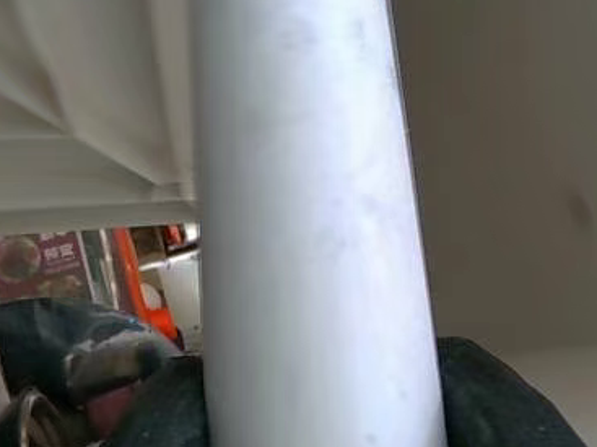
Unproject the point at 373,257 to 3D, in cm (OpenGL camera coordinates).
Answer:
(0.8, -0.4, -7.6)

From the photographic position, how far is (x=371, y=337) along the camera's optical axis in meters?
0.074

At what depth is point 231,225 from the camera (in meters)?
0.078

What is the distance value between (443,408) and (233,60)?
0.157 ft

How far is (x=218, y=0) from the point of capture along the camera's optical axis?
0.081m

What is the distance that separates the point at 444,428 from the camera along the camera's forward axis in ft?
0.254

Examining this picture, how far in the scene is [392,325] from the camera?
76mm

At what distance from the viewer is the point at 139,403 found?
0.262 feet

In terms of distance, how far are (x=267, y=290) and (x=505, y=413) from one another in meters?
0.029

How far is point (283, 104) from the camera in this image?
0.253 feet

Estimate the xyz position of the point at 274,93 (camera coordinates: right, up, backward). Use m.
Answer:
(-0.003, 0.015, -0.078)

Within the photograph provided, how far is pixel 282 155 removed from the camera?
77 mm

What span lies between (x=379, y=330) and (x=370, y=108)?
0.026 m

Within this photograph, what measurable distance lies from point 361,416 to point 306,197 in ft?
0.082

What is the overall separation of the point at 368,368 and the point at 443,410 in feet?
0.038

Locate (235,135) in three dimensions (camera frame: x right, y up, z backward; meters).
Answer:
(-0.008, 0.010, -0.079)

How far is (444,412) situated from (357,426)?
0.47 inches

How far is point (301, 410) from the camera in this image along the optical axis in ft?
0.237
